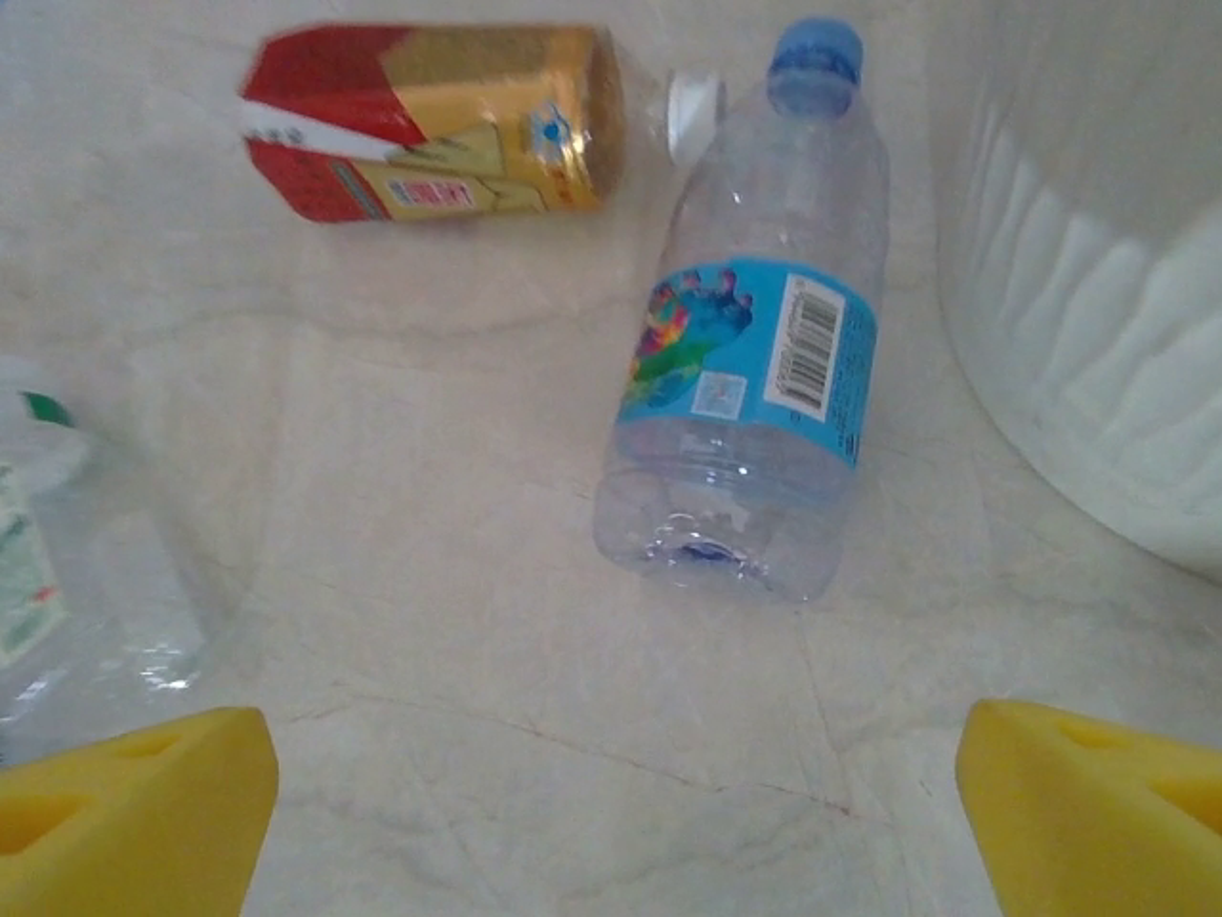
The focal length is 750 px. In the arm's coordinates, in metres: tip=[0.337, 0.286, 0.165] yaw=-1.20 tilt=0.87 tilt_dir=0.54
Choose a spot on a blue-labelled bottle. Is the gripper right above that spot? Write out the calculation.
Blue-labelled bottle: pixel (736, 440)
Where the gripper would land: (713, 762)
Offset right in the image ≈ 0.016 m
Offset up in the image ≈ 0.075 m
Image right, in the arm's axes = (cos(yaw), sin(yaw)) = (cos(-1.20), sin(-1.20)) = (0.362, -0.932)
Image up, in the arm's axes = (-sin(yaw), cos(yaw)) = (0.932, 0.362)
Move = offset right * image right + offset up * image up = 0.016 * (0.362, -0.932) + 0.075 * (0.932, 0.362) = (0.076, 0.012) m
Target = tip + move = (0.337, 0.286) + (0.076, 0.012) = (0.413, 0.298) m
Length of the move = sqrt(0.076^2 + 0.012^2) = 0.077 m
Lined up (within 0.02 m)? 0.077 >= 0.02, so no
